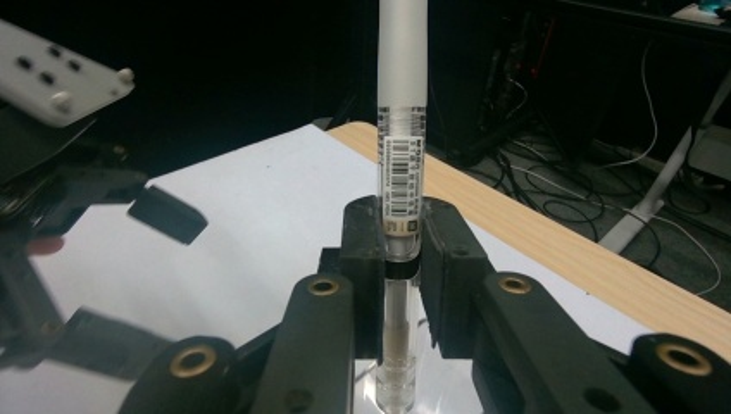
Q: how about the spot at column 702, row 99, is it farther than 400 cm from the camera
A: No.
Q: Depth estimate for the spot at column 23, row 50, please.
A: Depth: 14.0 cm.
Q: Could you estimate how far the spot at column 499, row 259 is from the camera?
A: Roughly 35.2 cm.
Q: please estimate depth for the spot at column 237, row 194
A: It's 41.1 cm away.
